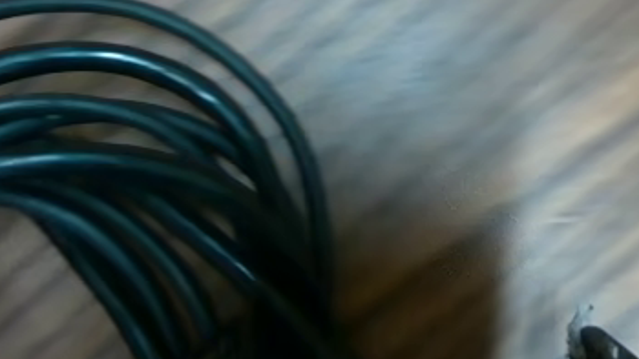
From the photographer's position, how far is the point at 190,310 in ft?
0.372

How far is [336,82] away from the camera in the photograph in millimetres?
113

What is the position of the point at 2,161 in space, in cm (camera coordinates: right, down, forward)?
(-5.1, -0.3, 10.7)

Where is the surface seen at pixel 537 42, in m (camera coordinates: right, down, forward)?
(0.043, -0.027, 0.110)

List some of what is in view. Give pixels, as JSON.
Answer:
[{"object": "cables", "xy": [59, 161]}]

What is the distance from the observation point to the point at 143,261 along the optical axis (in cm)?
11.4

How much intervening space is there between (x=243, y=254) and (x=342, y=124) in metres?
0.030

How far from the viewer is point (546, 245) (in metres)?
0.110

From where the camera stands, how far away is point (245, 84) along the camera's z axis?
0.376 ft

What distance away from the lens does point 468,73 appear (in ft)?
0.365

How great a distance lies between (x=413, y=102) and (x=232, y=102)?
0.110ft

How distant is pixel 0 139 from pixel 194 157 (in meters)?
0.033

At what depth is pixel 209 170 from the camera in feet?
0.364

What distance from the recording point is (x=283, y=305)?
109 millimetres

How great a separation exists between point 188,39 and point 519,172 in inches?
2.65
